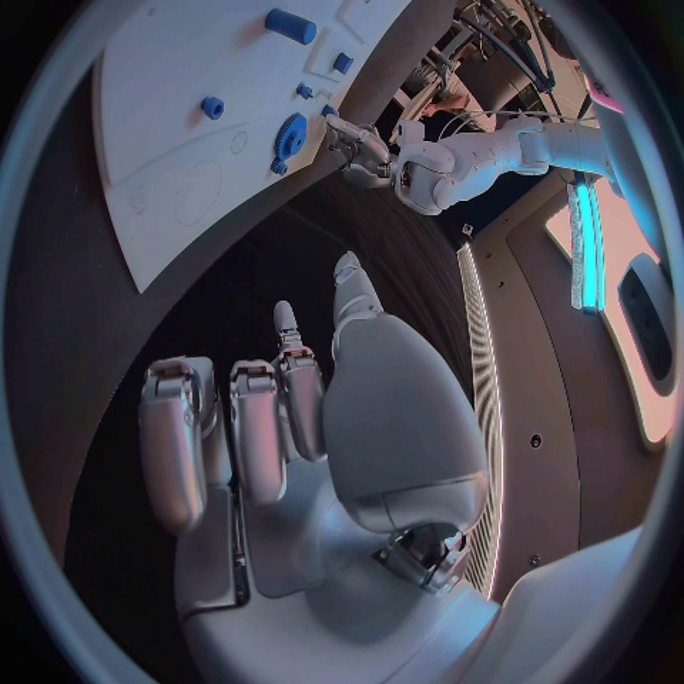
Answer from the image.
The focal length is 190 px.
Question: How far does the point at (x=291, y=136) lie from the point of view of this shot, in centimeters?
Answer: 20.5 centimeters or so.

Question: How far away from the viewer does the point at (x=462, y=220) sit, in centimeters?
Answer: The point at (x=462, y=220) sits about 205.7 centimeters away.

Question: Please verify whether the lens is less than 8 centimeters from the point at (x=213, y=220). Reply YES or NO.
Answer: NO

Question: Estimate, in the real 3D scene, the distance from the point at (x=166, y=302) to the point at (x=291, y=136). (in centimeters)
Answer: They're about 25.9 centimeters apart.

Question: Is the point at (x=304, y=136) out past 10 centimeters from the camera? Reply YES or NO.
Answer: YES

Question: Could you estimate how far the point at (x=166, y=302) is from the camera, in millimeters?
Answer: I'd estimate 209 millimeters.

